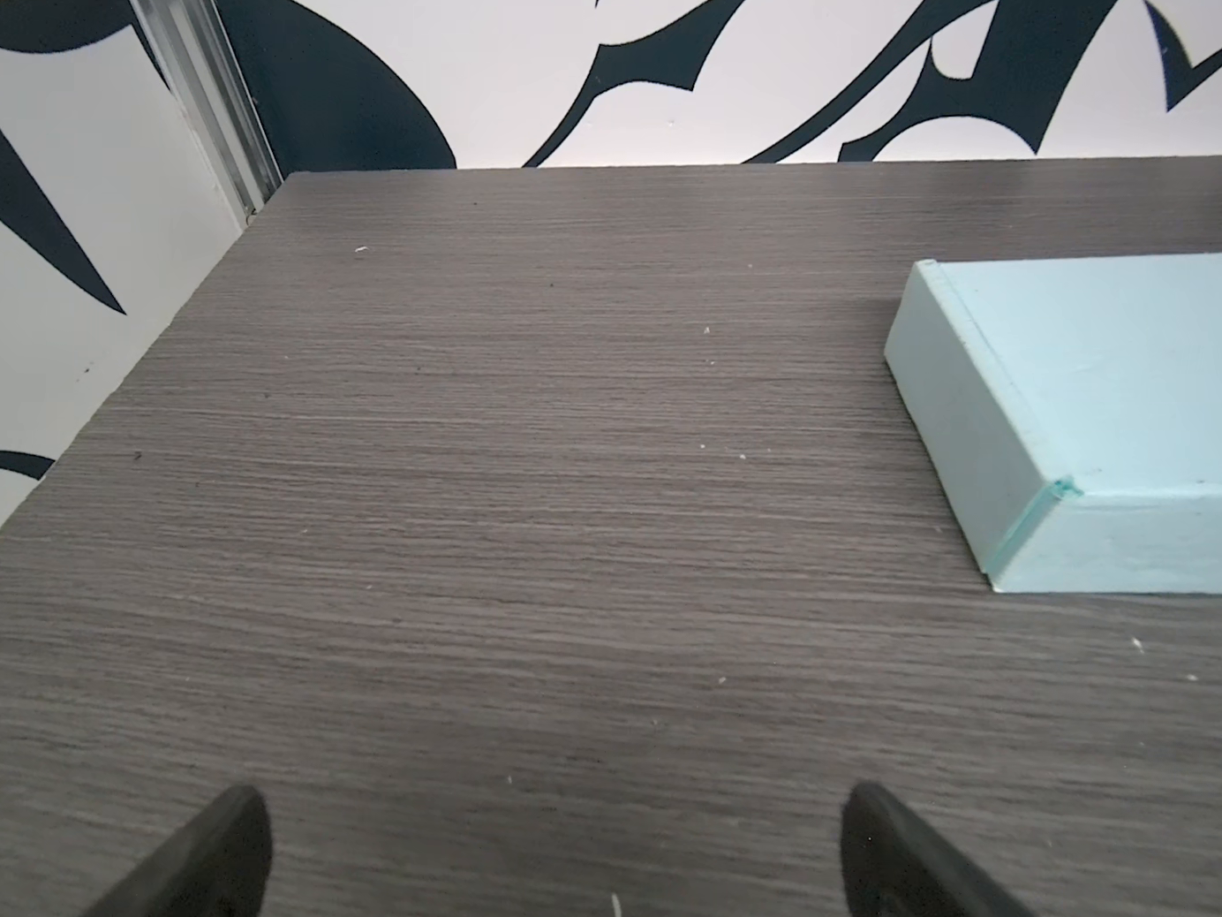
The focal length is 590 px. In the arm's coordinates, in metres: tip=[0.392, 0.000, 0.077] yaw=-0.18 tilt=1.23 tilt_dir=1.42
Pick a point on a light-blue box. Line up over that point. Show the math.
Light-blue box: at (1141, 403)
Where the gripper would land: (563, 913)
Offset right in the image: about 0.168 m
Offset up in the image: about 0.102 m
Image right, in the arm's axes = (cos(yaw), sin(yaw)) = (cos(-0.18), sin(-0.18)) = (0.984, -0.179)
Image up, in the arm's axes = (-sin(yaw), cos(yaw)) = (0.179, 0.984)
Move = offset right * image right + offset up * image up = 0.168 * (0.984, -0.179) + 0.102 * (0.179, 0.984) = (0.184, 0.070) m
Goal = tip + move = (0.392, 0.000) + (0.184, 0.070) = (0.576, 0.070) m
Distance to move = sqrt(0.184^2 + 0.070^2) = 0.197 m
Lined up before the move (within 0.02 m)? 0.197 >= 0.02, so no
